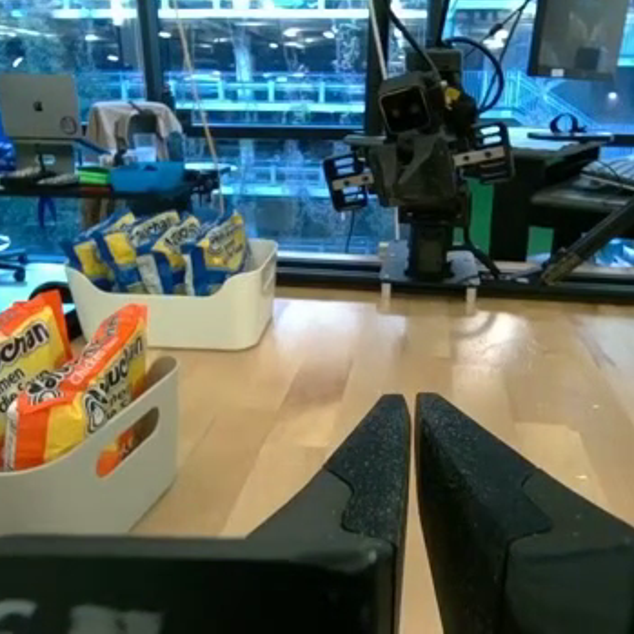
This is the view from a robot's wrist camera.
How wide is the orange pack at pixel (69, 400) where the fingers would close on it? Don't use digits.
Thirty-five millimetres
What distance is the orange pack at pixel (69, 400) from the camera at? Don't use digits.
Two hundred seventy-five millimetres
